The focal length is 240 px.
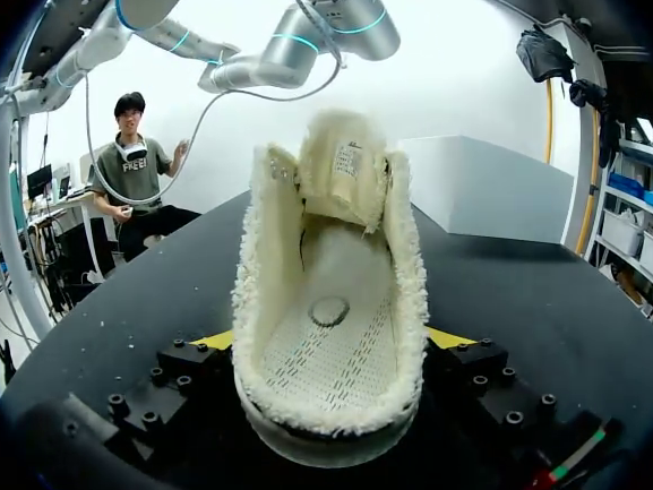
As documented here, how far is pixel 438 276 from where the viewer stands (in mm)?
198

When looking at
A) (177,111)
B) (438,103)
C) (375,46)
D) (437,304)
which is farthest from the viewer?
(177,111)

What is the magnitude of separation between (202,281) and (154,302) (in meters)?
0.046

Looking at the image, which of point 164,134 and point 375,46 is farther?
point 164,134

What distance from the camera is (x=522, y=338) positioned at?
113 millimetres

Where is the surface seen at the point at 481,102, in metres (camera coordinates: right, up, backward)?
(1.052, 0.988, -1.157)

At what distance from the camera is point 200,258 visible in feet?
0.708

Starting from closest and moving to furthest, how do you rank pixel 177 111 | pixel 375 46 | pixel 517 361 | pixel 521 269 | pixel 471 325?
1. pixel 517 361
2. pixel 471 325
3. pixel 521 269
4. pixel 375 46
5. pixel 177 111

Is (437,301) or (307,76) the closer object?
(437,301)

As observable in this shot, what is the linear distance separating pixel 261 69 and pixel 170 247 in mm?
331

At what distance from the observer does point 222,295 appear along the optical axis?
162 mm

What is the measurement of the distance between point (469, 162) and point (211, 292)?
1.097 feet

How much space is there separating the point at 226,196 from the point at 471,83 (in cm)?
191.5

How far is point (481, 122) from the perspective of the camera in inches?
47.64

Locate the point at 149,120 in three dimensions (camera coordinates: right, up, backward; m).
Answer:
(-1.452, 1.014, -1.343)

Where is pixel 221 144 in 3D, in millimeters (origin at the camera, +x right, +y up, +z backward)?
(-734, 697, -1435)

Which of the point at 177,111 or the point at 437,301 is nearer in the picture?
the point at 437,301

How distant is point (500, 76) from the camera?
1.047 meters

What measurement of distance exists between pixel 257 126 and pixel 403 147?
3.927 feet

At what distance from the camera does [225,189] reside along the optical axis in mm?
1564

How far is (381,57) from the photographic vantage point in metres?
0.327

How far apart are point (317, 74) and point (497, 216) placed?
1.447 meters

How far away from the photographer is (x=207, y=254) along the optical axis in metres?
0.226
